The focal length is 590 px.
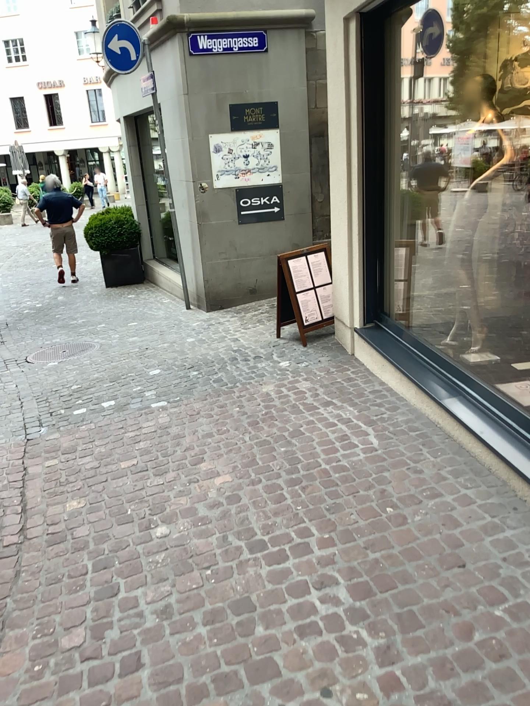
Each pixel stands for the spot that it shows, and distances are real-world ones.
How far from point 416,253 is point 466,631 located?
10.1 ft

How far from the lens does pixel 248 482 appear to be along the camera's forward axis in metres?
3.08

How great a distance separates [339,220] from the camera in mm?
4582

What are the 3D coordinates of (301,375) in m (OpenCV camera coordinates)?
(0.29, 0.24, 4.65)

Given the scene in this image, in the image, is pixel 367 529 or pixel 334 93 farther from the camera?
pixel 334 93

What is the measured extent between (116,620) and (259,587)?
0.55 meters

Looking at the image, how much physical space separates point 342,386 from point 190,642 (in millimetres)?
2510

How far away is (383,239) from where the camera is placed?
4.50 meters

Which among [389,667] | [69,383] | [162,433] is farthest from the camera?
[69,383]

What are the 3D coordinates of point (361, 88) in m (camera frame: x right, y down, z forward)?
(0.69, -1.82, 4.16)

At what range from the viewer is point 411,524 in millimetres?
2549

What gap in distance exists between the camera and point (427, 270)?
179 inches

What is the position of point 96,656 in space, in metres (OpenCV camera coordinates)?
(-0.58, 1.08, 2.04)

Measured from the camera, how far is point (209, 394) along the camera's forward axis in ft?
14.5

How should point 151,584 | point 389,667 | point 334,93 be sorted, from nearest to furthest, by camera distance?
point 389,667, point 151,584, point 334,93

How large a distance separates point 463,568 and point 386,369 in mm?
2023

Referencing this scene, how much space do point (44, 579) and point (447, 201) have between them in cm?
363

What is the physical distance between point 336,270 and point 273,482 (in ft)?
7.36

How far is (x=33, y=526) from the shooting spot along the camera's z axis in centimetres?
289

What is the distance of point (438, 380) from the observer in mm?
3529

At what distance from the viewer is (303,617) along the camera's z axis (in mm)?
2090

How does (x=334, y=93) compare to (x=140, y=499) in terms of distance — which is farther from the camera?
(x=334, y=93)

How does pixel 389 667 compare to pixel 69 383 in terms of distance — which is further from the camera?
pixel 69 383
